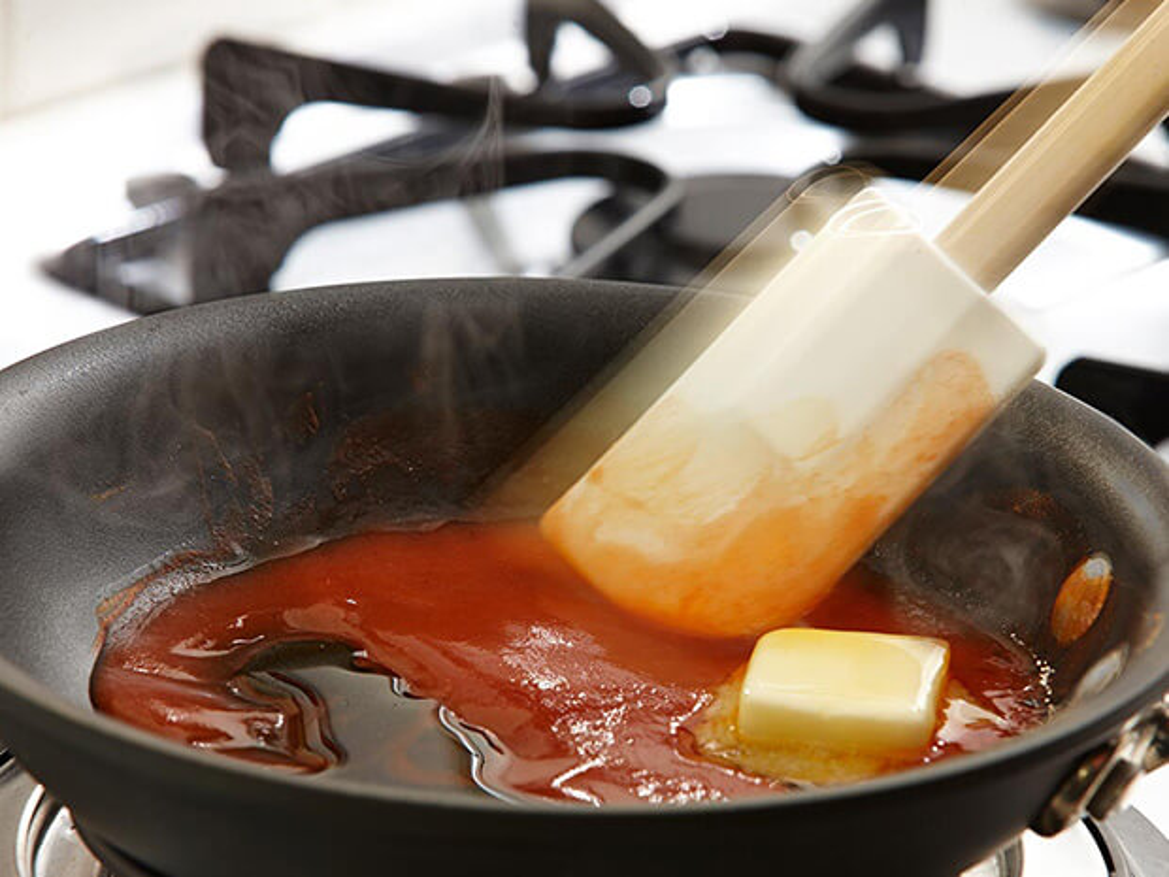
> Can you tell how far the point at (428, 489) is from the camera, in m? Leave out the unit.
0.495
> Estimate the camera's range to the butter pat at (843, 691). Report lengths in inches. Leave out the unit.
16.0
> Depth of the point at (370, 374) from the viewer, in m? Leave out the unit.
0.481
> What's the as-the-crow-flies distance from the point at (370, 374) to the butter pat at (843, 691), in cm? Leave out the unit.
12.3
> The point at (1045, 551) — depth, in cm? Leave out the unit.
44.4
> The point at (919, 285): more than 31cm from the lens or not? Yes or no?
Yes.
